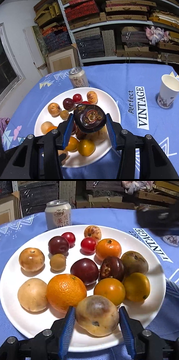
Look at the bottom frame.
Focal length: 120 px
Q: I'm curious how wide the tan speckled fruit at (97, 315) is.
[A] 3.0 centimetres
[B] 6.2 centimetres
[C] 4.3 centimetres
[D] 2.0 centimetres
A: [C]
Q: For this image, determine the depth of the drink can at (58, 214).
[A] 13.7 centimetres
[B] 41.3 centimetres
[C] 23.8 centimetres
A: [C]
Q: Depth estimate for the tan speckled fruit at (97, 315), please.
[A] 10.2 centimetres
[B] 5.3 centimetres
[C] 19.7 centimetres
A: [A]
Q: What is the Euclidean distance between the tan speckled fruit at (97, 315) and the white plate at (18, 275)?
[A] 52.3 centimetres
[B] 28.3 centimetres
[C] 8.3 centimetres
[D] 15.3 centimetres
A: [D]
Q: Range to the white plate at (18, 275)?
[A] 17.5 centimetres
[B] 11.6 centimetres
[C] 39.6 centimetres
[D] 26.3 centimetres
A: [A]
